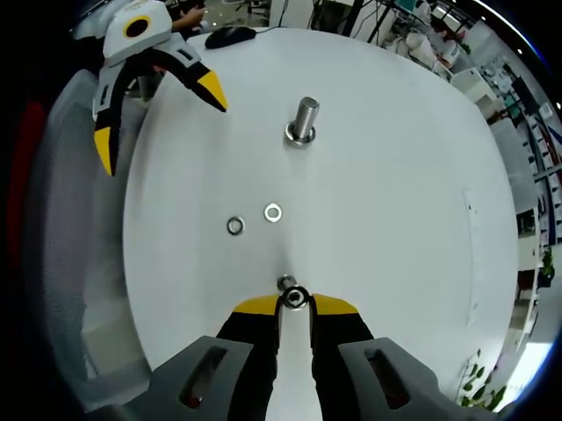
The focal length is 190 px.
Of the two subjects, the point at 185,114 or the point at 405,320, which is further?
the point at 185,114

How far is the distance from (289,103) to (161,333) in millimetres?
348

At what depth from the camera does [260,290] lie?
0.180 meters

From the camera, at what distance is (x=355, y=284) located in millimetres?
192

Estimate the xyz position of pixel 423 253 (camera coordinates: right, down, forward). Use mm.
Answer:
(195, 56, 210)

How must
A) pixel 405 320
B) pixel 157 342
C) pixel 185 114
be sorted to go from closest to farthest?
pixel 157 342 → pixel 405 320 → pixel 185 114

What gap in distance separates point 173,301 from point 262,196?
16.0 centimetres

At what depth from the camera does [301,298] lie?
0.122 m

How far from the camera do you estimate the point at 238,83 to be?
0.749ft

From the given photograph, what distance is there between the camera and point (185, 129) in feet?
0.673

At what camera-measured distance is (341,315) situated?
79 millimetres

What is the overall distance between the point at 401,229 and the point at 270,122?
22.1cm

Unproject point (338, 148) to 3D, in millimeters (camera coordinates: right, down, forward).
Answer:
(66, -84, 222)

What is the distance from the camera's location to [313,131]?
205 millimetres

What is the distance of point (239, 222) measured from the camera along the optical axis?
19.1 cm

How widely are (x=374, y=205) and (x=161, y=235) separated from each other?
257 millimetres

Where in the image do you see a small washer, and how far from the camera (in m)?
(297, 298), 0.122 m

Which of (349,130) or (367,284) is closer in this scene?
(367,284)
